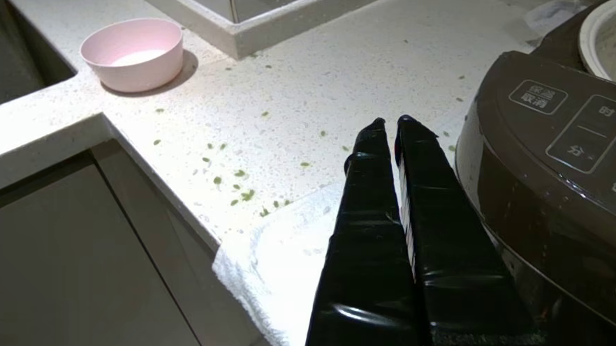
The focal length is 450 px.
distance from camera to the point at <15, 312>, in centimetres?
That's 64.7 centimetres.
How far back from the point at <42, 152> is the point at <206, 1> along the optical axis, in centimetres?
9.1 centimetres more distance.
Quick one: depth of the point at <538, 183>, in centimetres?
17.2 centimetres from the camera.
